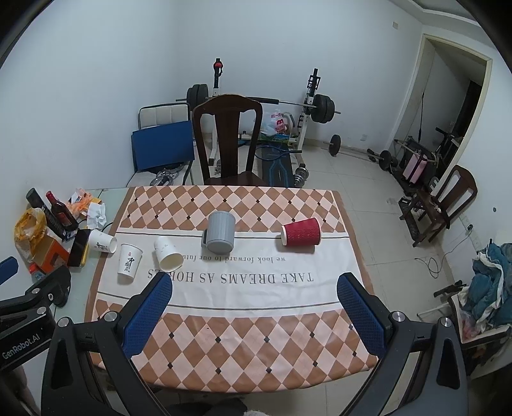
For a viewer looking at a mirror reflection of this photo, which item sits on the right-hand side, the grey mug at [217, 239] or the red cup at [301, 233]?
the grey mug
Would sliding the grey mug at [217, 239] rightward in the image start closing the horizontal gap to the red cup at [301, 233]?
yes
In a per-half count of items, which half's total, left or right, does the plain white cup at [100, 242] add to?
left
